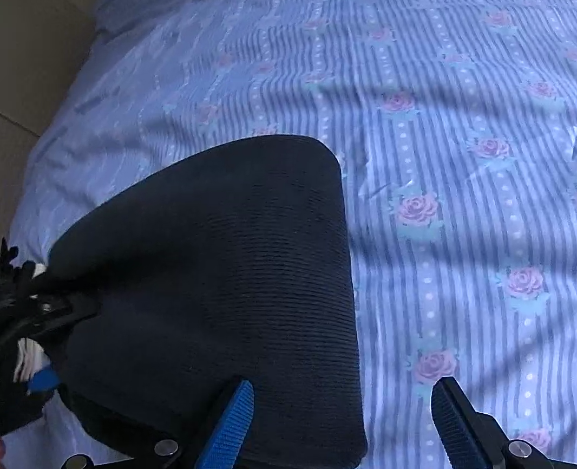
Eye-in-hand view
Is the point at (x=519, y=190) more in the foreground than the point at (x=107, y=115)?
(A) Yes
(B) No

A

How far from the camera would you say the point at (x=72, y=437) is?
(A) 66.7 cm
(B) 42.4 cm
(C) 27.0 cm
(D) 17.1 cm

C

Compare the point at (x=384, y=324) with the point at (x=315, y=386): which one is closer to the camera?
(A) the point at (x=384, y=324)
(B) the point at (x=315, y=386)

B

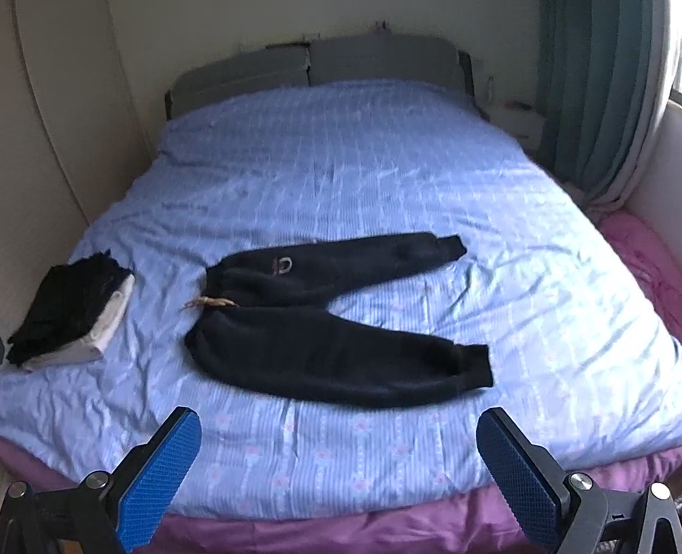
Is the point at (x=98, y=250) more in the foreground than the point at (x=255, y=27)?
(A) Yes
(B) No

A

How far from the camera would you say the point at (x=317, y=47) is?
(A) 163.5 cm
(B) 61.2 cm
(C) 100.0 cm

A

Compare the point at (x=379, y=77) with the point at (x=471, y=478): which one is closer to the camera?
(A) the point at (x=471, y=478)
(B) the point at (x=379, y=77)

A

